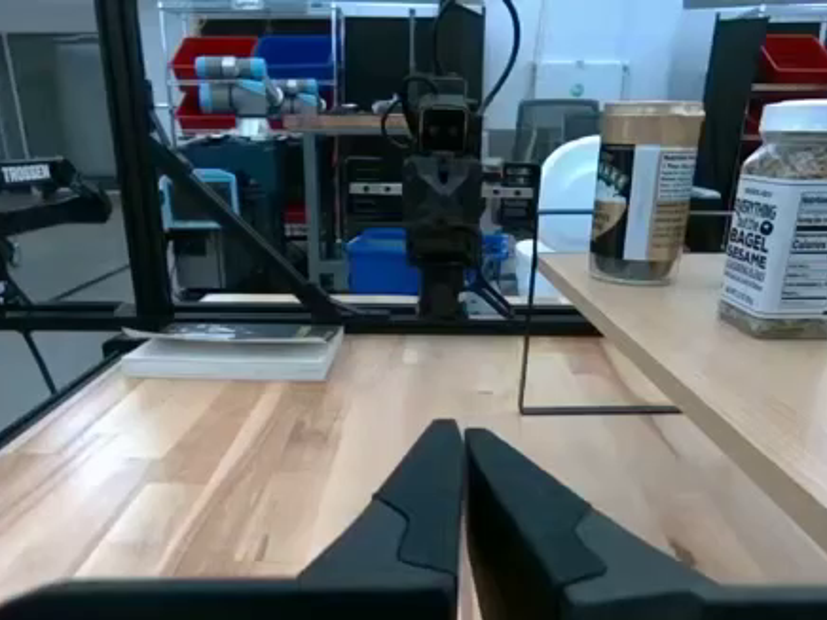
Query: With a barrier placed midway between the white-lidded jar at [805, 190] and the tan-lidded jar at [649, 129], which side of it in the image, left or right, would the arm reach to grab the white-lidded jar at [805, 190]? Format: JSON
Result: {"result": "right"}
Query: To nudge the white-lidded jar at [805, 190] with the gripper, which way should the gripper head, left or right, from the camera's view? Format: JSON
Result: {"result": "right"}
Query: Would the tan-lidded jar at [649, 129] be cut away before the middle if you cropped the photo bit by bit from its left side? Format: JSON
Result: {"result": "no"}
